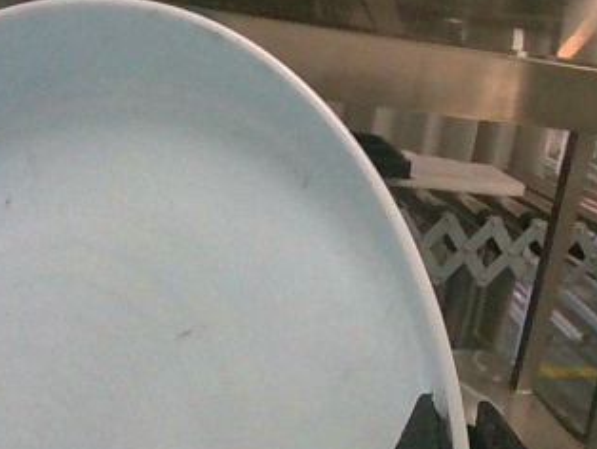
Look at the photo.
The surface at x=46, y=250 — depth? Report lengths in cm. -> 14.9 cm
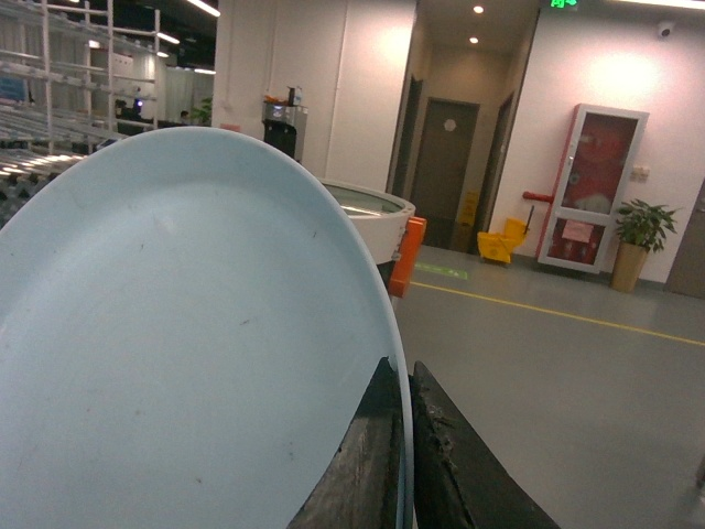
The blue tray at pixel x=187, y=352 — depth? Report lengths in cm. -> 13.2 cm
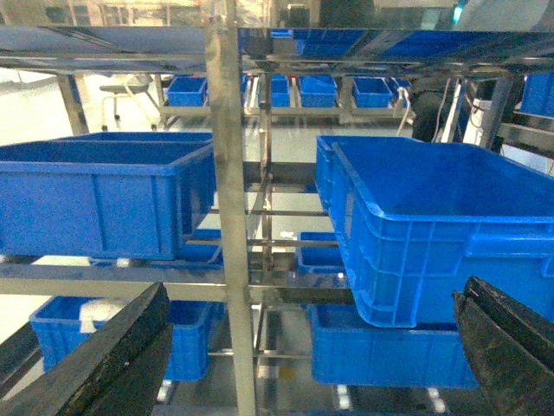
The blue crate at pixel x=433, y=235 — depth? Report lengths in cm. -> 40.0 cm
